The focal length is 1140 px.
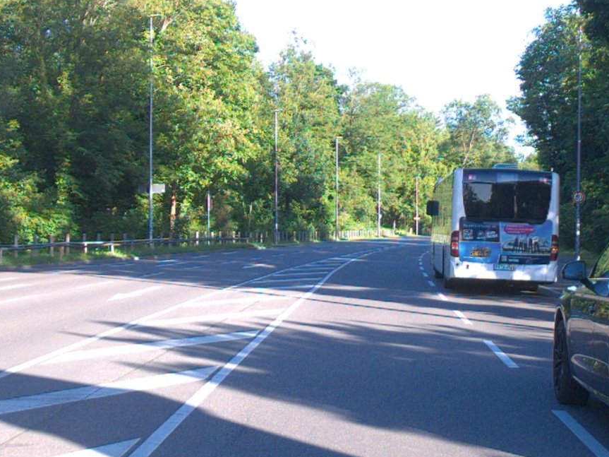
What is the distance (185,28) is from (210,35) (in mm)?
3618

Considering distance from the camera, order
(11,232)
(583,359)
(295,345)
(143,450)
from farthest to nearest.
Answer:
(11,232) > (295,345) > (583,359) > (143,450)

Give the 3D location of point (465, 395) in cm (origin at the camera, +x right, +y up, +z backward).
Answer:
(153, -151, -1082)

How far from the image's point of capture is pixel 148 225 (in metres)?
64.4

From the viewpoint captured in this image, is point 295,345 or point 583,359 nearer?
point 583,359

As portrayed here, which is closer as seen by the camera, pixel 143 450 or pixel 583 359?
pixel 143 450

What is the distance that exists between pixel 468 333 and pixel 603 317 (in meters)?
8.75

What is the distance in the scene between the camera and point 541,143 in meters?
78.9

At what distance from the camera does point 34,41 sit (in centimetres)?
5681

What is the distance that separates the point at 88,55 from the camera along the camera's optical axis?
57.9m

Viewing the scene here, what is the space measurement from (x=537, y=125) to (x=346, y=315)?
61342mm

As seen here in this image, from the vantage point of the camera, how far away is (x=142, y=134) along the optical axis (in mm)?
62915

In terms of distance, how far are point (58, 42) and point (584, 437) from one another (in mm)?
51228

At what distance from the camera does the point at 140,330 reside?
1673 cm

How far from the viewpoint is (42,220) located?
2046 inches

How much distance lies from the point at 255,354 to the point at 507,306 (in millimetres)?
10905

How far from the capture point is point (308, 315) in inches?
793

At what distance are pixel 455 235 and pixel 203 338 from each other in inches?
460

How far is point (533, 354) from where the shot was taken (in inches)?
574

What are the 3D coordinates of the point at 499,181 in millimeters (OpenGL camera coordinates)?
(4473, 1031, -25906)

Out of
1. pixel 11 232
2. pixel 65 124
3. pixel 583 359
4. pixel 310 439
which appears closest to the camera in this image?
pixel 310 439

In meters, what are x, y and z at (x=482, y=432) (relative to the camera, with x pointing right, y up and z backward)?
(1.38, -1.51, -8.84)
